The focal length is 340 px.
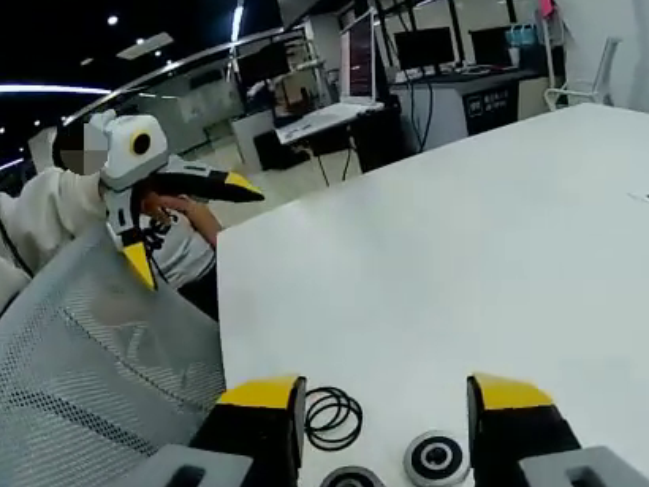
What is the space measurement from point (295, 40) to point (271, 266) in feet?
19.047

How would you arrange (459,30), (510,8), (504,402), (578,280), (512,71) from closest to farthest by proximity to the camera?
(504,402), (578,280), (512,71), (510,8), (459,30)

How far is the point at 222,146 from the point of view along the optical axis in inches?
212.55

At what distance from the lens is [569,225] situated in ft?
1.095

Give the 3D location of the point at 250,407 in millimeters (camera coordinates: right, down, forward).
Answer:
(-23, 49, 91)

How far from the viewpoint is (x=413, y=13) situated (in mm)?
4013

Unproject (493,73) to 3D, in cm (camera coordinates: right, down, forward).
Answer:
(113.3, -117.8, 188.2)

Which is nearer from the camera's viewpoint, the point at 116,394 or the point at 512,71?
the point at 116,394

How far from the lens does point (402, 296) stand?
336 mm

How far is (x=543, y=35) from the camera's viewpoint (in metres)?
1.756

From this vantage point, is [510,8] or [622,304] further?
[510,8]

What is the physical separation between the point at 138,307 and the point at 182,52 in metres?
6.106

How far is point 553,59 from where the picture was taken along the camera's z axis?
6.005ft

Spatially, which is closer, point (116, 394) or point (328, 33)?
point (116, 394)

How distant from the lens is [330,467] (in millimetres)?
201

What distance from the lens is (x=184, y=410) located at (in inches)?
10.21

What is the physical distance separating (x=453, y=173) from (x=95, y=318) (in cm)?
58.5

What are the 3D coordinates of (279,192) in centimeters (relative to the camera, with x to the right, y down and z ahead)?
(-44.0, -48.9, 319.1)

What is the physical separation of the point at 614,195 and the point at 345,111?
26.36 inches

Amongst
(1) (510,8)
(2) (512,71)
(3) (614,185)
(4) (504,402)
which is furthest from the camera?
(1) (510,8)

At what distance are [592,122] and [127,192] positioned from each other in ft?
3.239

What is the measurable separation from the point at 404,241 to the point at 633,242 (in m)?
0.295

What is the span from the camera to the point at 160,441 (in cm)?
20.5
